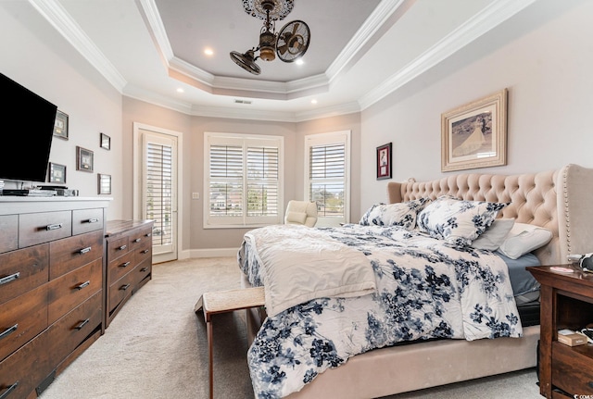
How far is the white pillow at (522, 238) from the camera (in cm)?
186.3
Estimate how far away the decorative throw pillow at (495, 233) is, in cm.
194.2
